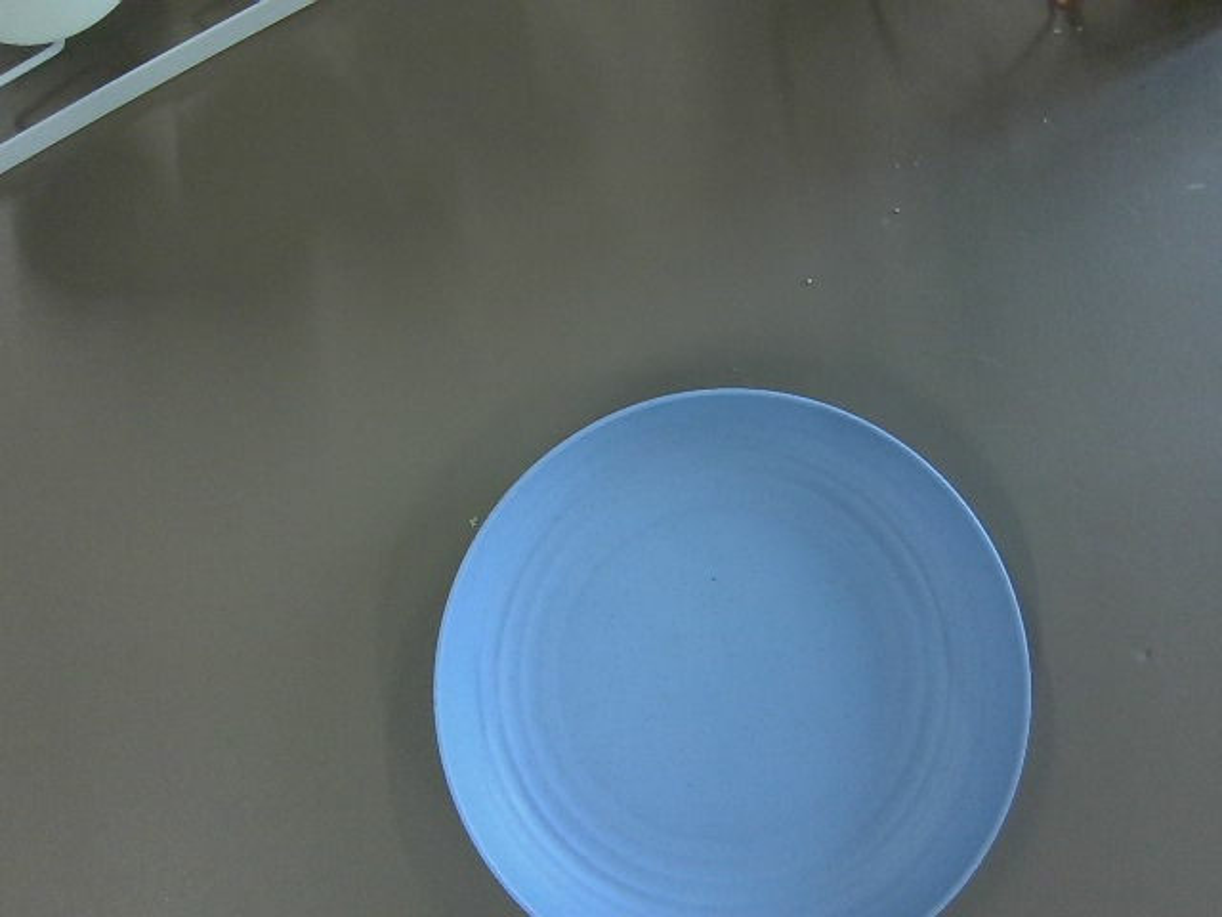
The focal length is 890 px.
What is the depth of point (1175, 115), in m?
0.385
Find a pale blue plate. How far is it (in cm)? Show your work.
Position in the image: (732, 686)
Edges: (438, 653), (1026, 653)
Span in pixels = 1026 − 438 = 588 px
Actual span ≈ 22.6 cm
Depth = focal length × actual span ÷ span in pixels = 890 × 22.6 ÷ 588 = 34.2 cm
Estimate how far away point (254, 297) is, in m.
0.367
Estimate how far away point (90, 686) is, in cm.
35.4
